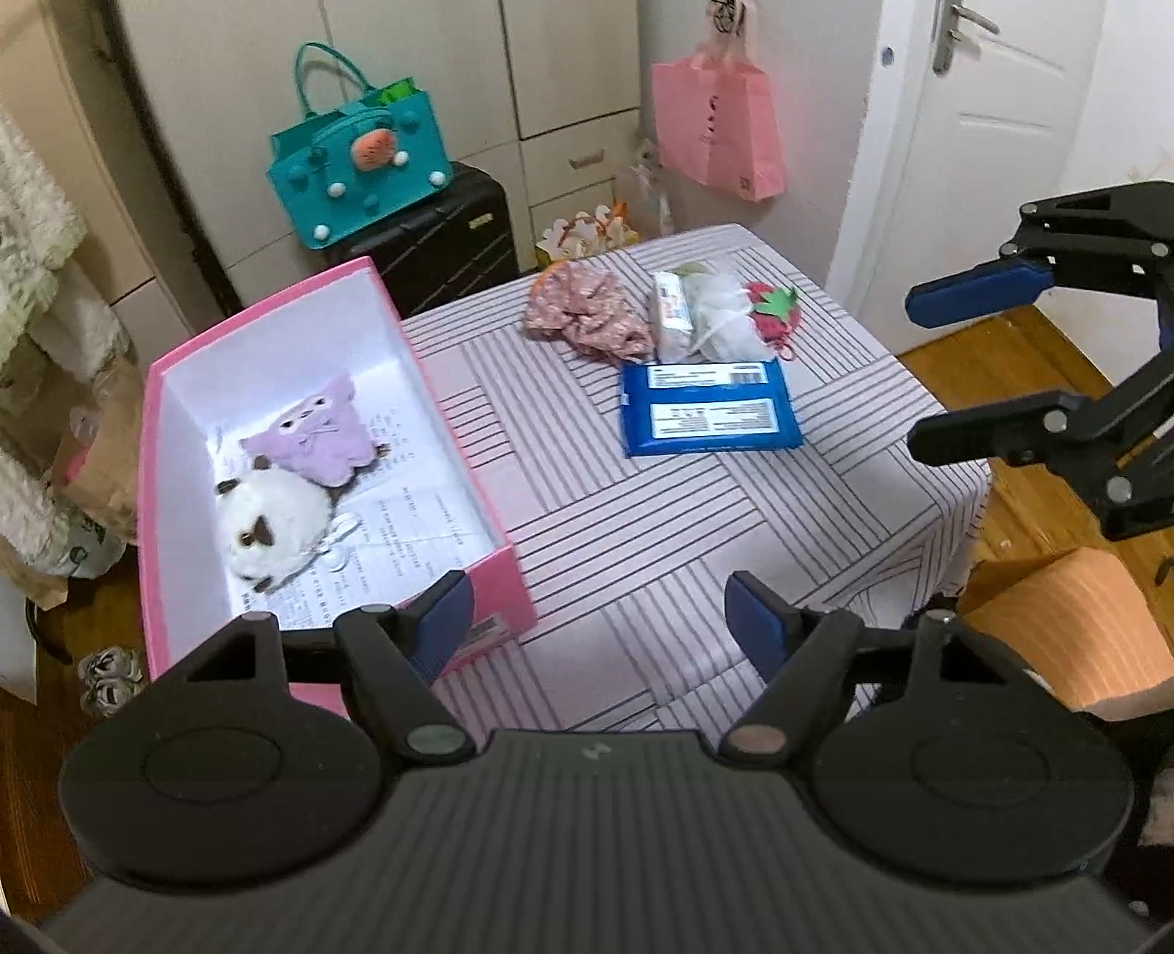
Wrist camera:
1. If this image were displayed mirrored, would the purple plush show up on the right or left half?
right
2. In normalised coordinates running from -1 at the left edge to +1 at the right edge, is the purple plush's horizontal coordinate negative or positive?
negative
